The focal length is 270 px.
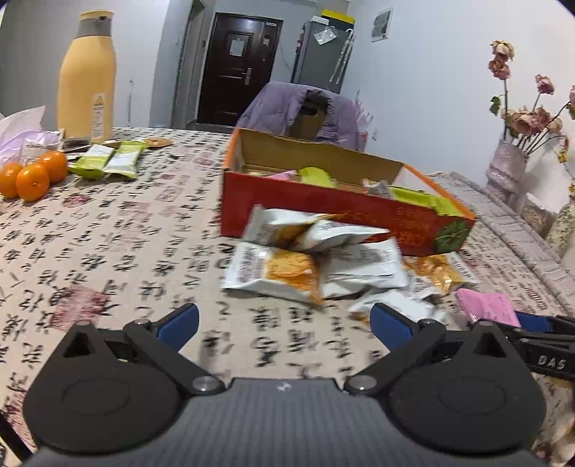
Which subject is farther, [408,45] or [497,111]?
[408,45]

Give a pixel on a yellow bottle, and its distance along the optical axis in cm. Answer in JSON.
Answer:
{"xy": [88, 75], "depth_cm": 34.9}

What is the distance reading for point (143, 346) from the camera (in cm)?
7.1

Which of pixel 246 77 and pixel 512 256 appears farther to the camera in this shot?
pixel 246 77

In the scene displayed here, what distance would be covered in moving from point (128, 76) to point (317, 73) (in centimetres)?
207.6

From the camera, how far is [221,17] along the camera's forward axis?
3329 mm

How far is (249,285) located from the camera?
0.20 meters

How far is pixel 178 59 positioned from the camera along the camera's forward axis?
262.3 cm

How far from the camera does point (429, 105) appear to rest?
1.24m

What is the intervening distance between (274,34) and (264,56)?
0.47m

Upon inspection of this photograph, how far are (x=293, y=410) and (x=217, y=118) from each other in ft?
16.39

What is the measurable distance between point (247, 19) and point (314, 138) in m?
4.03

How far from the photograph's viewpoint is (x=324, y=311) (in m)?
0.21

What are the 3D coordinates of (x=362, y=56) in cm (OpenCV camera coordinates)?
(77.7, -183.8, 216.1)

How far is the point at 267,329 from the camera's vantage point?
185 mm

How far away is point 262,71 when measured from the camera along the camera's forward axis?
4.02 m

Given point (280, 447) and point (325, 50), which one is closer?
point (280, 447)

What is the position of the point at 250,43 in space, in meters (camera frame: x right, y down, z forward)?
(-0.592, -3.381, 3.702)
